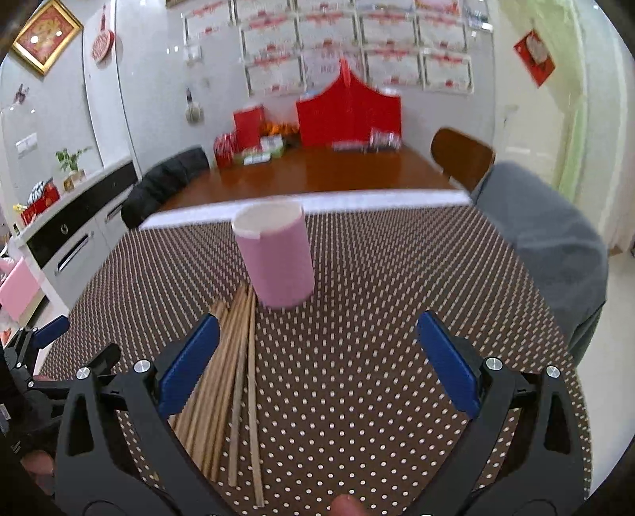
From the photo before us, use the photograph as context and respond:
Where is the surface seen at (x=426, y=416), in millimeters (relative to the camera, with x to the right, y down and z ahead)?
(95, 152, 163)

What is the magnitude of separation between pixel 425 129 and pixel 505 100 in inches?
21.86

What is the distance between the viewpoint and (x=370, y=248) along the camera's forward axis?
36.6 centimetres

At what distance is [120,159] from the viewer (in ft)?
3.38

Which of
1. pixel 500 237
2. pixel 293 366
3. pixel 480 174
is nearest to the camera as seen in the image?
pixel 293 366

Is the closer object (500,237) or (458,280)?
(458,280)

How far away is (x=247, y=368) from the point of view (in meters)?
0.23

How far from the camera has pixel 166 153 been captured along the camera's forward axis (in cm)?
113.9

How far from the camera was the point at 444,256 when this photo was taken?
0.33 meters

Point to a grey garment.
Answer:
[544, 234]

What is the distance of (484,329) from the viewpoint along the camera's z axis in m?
0.22

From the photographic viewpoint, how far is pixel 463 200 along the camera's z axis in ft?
1.51

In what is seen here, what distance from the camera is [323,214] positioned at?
466 millimetres

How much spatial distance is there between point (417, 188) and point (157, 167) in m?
0.88

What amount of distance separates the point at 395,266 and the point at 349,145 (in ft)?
2.22

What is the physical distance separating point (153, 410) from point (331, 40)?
4.008 ft

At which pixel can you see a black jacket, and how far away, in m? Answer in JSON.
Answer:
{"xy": [163, 183], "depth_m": 0.738}

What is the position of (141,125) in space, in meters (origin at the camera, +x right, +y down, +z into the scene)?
(-1.037, -0.701, 1.024)

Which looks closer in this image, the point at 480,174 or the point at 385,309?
the point at 385,309
